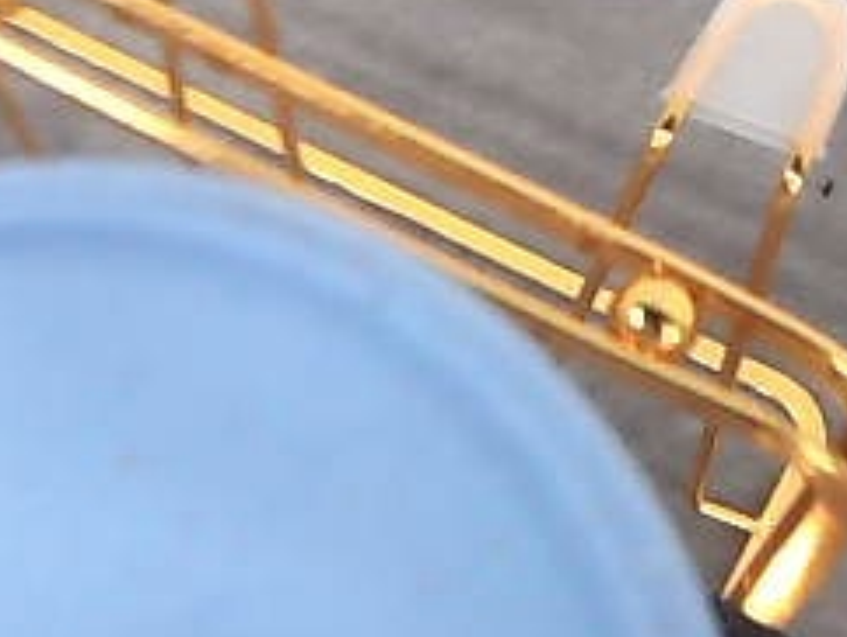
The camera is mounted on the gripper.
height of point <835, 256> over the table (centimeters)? 0.0
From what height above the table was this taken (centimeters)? 32.8
